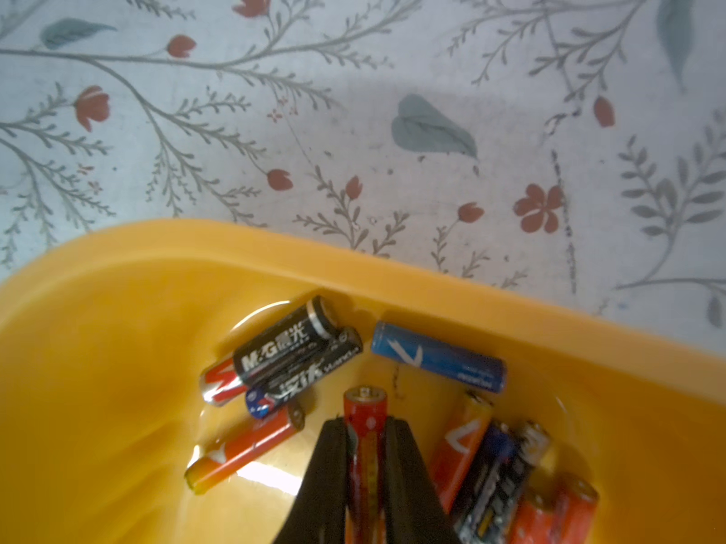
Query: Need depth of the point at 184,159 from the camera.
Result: 4.7 inches
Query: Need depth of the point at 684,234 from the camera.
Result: 4.0 inches
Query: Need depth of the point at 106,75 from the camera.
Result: 4.8 inches
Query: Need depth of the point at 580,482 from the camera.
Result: 3.9 inches
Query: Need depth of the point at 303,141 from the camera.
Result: 4.5 inches
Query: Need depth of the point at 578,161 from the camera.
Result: 4.1 inches
